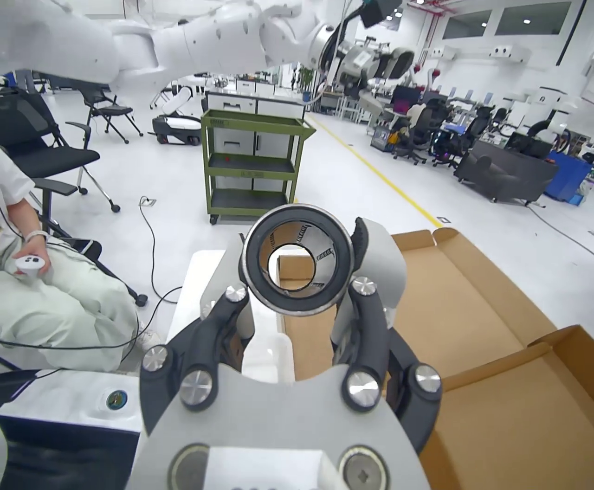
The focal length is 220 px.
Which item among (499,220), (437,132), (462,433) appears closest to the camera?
(462,433)

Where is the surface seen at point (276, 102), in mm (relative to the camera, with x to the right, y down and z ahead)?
(-92, -930, 1529)

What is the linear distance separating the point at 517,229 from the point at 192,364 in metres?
3.405

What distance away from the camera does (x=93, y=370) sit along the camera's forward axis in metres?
0.624

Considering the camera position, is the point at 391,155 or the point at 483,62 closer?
the point at 391,155

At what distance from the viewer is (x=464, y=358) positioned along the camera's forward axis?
0.355 m

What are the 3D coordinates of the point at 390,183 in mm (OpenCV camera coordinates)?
(1272, -655, 2771)

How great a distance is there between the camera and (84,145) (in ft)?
4.975

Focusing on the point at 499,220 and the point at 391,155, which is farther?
the point at 391,155

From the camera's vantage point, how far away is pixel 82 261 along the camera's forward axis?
678 millimetres

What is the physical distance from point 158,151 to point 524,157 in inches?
175.22

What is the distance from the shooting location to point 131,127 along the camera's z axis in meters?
3.443

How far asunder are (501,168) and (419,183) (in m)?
0.955

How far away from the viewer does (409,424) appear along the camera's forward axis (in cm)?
5.6

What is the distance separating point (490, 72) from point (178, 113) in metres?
6.293

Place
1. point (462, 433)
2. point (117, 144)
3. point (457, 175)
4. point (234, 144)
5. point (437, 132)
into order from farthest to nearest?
point (437, 132) → point (457, 175) → point (117, 144) → point (234, 144) → point (462, 433)

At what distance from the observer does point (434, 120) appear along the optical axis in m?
3.258

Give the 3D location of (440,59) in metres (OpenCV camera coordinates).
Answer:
(3.731, -4.332, 5.063)

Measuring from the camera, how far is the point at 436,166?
361.0cm

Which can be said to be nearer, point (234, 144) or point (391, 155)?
point (234, 144)

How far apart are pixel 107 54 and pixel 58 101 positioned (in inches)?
230.25

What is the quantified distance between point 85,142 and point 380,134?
162.86 inches

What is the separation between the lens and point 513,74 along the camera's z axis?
153.53 inches
